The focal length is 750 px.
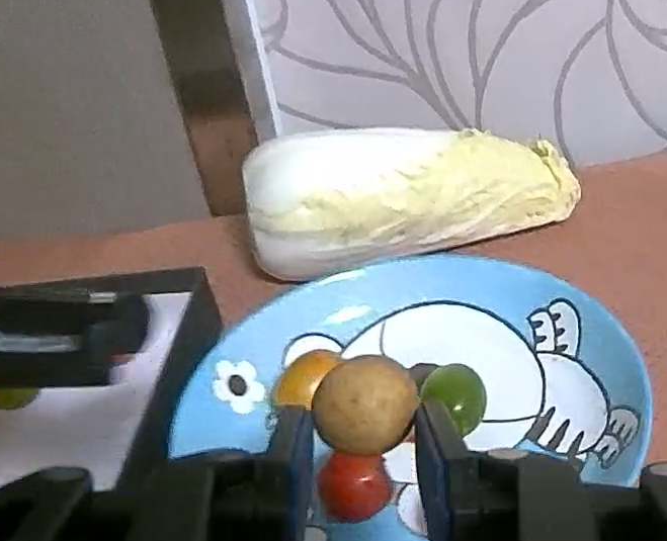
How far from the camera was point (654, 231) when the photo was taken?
42.1 centimetres

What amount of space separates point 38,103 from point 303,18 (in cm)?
21.9

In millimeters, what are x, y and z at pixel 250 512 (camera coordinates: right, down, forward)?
(-11, 32, 95)

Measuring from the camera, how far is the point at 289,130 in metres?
0.608

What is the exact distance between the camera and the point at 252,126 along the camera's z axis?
1.776 ft

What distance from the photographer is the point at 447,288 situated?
37.8cm

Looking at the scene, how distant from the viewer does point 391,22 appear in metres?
0.549

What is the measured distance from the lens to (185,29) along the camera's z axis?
503mm

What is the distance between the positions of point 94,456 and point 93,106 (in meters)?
0.305

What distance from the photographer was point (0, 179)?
598mm

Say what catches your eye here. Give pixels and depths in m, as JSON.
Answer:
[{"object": "brown round fruit", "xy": [365, 404], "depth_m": 0.137}, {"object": "plate", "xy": [588, 326], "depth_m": 0.326}]

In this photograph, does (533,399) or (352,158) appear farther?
(352,158)

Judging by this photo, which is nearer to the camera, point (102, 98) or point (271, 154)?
point (271, 154)

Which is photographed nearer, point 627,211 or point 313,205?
point 313,205

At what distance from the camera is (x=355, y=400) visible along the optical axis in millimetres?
137

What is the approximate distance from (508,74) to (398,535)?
0.398 metres

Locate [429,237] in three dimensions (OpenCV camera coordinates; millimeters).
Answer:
(54, -19, 419)

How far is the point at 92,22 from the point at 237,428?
0.335 m
